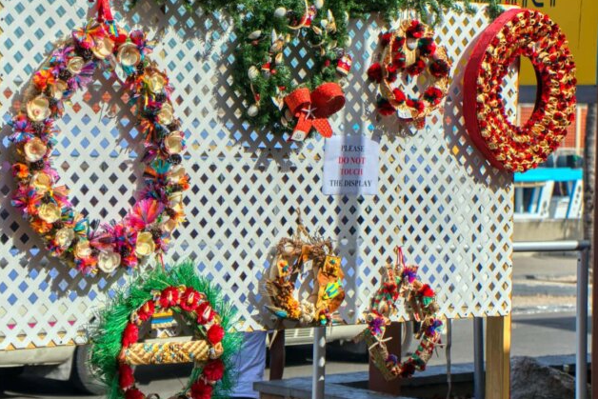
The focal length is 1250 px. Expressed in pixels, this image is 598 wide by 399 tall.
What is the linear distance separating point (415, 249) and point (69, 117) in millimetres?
1982

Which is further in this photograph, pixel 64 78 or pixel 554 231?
pixel 554 231

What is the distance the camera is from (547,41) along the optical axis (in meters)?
6.09

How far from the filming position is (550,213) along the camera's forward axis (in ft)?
93.7

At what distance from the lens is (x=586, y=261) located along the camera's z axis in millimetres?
6892

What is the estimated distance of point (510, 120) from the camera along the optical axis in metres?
6.04

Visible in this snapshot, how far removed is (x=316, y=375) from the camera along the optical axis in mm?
5977

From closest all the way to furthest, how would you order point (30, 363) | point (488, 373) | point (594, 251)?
point (488, 373)
point (594, 251)
point (30, 363)

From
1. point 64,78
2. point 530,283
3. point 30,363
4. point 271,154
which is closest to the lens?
point 64,78

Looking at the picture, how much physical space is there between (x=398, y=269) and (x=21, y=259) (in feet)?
6.37

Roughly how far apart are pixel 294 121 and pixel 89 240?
1.07 m

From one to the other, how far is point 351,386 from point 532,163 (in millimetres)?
3046

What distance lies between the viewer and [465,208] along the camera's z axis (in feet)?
19.6

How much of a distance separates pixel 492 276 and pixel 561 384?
2.49 m

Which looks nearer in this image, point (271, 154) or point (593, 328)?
point (271, 154)

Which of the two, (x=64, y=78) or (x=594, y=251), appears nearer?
(x=64, y=78)

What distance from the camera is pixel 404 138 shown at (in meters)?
5.68

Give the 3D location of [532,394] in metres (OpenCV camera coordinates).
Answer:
(1.53, 1.28, 8.32)

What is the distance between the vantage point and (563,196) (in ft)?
97.0

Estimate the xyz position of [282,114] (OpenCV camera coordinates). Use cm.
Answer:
(-7, -34, 509)

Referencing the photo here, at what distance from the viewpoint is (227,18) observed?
4.92 m

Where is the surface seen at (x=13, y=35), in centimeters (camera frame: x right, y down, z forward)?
(-98, -56, 425)

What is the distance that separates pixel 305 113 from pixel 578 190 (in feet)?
79.5
